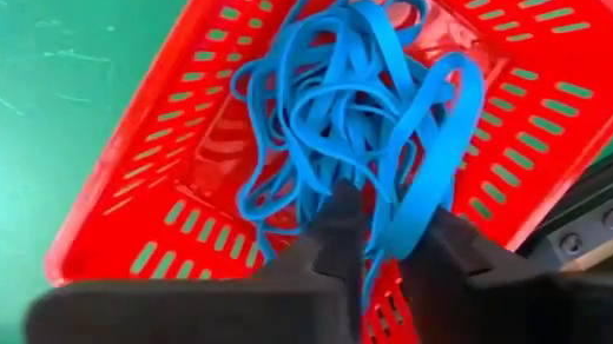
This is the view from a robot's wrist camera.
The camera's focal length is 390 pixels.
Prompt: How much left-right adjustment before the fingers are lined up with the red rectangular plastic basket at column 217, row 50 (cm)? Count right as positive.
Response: -4.8

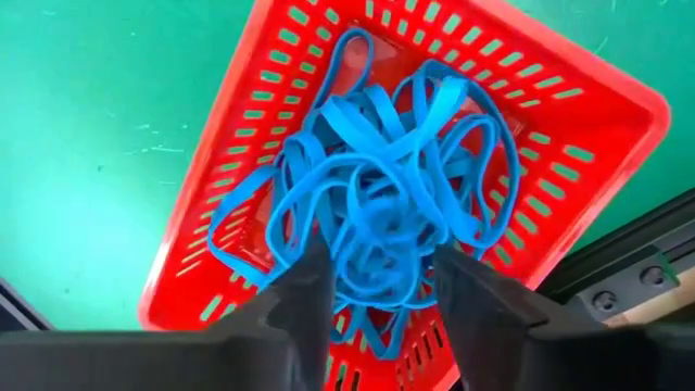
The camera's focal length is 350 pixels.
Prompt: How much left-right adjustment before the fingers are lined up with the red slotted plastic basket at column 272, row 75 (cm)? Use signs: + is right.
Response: -3.6

